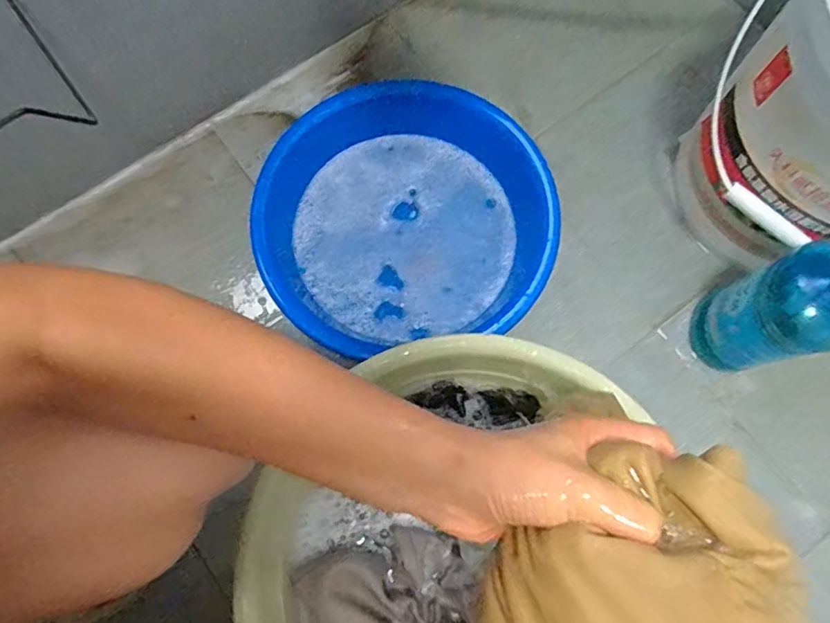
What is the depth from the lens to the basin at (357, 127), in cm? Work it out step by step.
Edges: (250, 219), (561, 219)
True size across the line of sight ≈ 37.9 cm
Size in the image = 561 - 250 = 311 px
Focal length ≈ 540 px
Distance from the camera = focal length · true size / size in the image = 540 · 37.9 / 311 = 65.8 cm
